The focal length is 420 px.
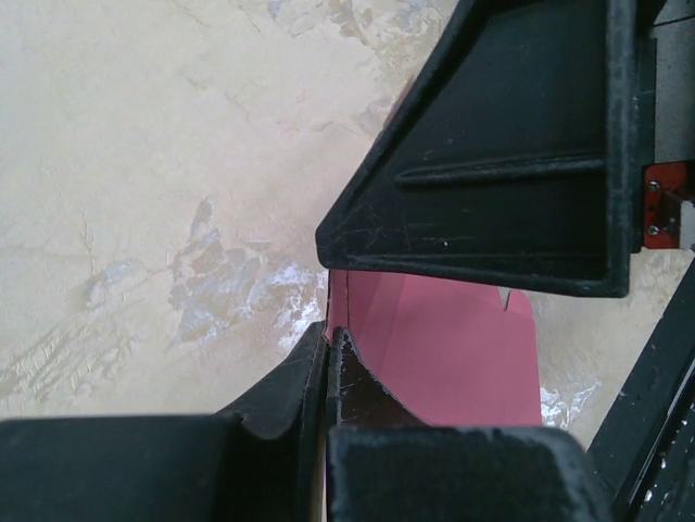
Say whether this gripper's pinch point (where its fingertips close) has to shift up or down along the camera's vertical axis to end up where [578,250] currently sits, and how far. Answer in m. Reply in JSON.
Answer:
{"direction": "up", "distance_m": 0.027}

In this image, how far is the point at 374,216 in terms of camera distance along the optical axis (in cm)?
11.4

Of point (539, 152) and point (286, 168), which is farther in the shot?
point (286, 168)

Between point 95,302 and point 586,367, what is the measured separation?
0.366 m

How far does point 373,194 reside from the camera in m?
0.113

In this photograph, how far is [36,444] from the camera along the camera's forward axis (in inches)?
1.26

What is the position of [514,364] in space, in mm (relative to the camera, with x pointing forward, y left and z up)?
(291, -110, -69)

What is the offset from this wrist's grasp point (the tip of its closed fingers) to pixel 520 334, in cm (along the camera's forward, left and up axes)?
(15.3, -12.7, -2.5)

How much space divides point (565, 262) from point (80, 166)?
0.397 meters

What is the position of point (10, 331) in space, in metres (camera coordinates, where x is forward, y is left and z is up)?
(0.306, 0.251, -0.049)

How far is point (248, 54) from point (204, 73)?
0.046 m

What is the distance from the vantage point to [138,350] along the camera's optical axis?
0.992 ft

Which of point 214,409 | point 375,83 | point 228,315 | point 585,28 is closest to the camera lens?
point 585,28

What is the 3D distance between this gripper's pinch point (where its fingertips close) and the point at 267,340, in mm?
171

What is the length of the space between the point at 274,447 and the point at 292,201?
31.8 cm

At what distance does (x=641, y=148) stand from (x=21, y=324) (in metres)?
0.382

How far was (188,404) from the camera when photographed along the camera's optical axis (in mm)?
289

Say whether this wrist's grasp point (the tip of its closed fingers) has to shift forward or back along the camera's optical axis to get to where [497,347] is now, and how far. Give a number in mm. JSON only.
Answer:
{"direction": "forward", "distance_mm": 144}

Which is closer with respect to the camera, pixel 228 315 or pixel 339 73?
pixel 228 315

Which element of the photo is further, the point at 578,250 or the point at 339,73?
the point at 339,73

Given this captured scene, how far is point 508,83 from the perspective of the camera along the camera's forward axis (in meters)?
0.088

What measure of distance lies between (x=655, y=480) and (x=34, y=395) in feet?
1.387

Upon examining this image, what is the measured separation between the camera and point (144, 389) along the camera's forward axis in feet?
0.959

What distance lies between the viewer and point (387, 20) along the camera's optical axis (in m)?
0.430

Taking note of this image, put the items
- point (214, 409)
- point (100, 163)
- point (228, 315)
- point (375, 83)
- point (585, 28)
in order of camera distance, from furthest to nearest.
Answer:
point (375, 83)
point (100, 163)
point (228, 315)
point (214, 409)
point (585, 28)

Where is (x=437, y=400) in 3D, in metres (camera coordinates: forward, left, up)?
(0.266, -0.052, -0.086)

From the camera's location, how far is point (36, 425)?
0.108 feet
